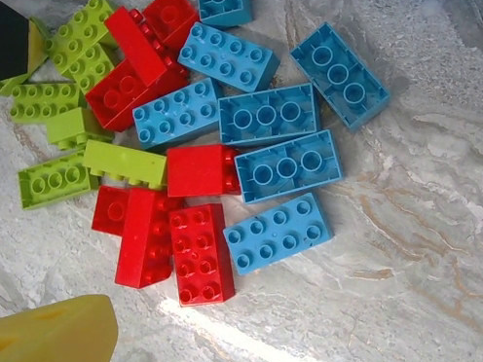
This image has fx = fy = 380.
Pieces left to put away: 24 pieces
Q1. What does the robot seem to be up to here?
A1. Sorting or picking up toy bricks

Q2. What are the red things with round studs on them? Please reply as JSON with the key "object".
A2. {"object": "toy building bricks"}

Q3. Actual length of the light blue brick near (277, 233), please. Use cm. Answer in JSON.
A3. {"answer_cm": 6.5}

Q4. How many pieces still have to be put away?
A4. There are 24 pieces left to put away.

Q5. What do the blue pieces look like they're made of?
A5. Plastic

Q6. Tell me how wide the light blue brick near (277, 233) is. Use cm. Answer in JSON.
A6. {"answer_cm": 3.1}

